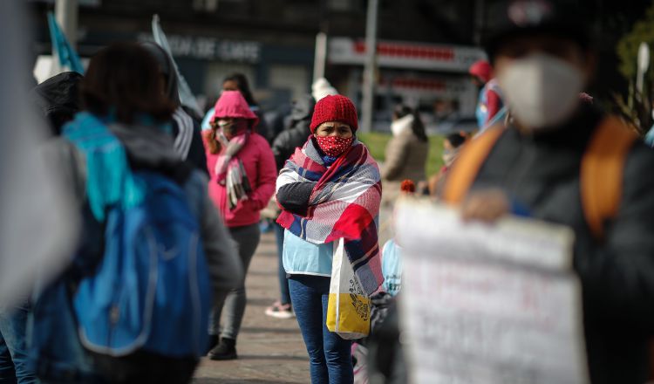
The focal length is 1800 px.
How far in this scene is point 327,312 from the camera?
30.5 feet

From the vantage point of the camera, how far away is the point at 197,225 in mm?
5540

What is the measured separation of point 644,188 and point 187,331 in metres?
1.62

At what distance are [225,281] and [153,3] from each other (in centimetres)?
5837

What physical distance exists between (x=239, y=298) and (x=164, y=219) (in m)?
7.20

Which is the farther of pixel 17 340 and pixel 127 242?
pixel 17 340

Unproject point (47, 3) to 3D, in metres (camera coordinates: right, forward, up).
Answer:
(-8.97, 57.73, 6.06)

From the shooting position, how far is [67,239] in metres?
5.05

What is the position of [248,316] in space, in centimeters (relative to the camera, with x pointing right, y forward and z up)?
(-66, 1501, -104)

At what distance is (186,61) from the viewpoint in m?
63.7

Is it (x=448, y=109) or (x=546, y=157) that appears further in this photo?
(x=448, y=109)

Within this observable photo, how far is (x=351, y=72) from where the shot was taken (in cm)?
6578

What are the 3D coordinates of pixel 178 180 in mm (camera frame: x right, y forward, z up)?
(-464, 5605, 37)

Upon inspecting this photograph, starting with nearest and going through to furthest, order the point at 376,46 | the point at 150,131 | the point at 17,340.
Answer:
1. the point at 150,131
2. the point at 17,340
3. the point at 376,46

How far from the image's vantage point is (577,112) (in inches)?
183

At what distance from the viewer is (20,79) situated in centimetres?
493

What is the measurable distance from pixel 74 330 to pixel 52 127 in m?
2.88

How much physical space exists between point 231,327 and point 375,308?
2571mm

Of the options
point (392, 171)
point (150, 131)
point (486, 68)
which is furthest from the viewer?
point (392, 171)

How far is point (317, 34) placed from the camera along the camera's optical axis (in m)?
65.8

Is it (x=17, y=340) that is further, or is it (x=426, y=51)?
(x=426, y=51)

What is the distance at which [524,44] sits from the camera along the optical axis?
4.67 metres

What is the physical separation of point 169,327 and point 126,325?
0.14 metres
